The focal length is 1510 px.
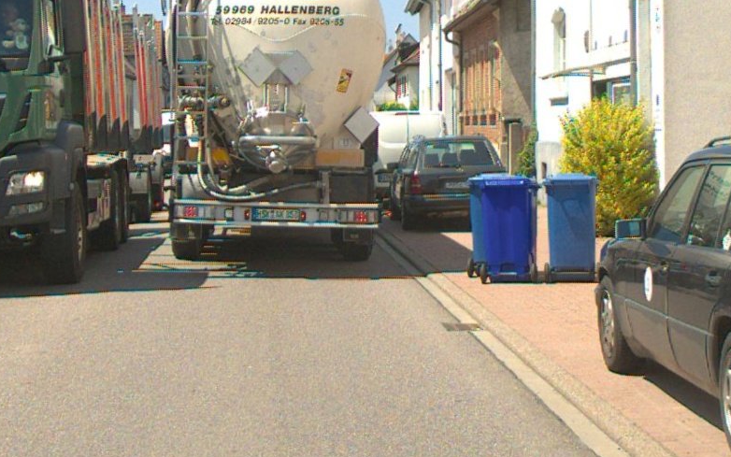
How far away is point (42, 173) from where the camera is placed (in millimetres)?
15154

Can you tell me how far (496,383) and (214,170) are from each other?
7.69m

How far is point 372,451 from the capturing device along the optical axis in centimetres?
739

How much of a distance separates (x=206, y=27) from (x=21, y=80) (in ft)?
7.32

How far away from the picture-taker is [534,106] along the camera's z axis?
103ft

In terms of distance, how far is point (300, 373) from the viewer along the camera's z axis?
9796mm

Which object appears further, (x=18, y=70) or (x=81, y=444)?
(x=18, y=70)

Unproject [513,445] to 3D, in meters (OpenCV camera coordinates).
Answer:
(0.73, 1.02, 7.52)

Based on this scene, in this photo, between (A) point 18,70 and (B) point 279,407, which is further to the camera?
(A) point 18,70

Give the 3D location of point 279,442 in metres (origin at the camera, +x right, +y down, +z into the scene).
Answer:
(-0.43, 1.01, 7.59)

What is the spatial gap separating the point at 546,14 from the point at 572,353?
2021 centimetres

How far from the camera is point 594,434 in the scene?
788 centimetres

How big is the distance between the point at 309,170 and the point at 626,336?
9.91 m

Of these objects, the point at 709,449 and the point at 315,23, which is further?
the point at 315,23

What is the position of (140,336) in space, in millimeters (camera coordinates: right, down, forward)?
(-1691, 776, 11366)

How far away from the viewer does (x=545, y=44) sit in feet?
99.0

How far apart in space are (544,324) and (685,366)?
3894 millimetres

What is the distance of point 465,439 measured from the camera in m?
7.71

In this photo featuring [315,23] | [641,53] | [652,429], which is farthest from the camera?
[641,53]

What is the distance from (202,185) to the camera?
1630cm

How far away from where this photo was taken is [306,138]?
15904 millimetres

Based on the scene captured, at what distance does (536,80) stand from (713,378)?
79.3 ft

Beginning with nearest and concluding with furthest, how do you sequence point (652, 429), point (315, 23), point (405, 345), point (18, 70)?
point (652, 429)
point (405, 345)
point (18, 70)
point (315, 23)
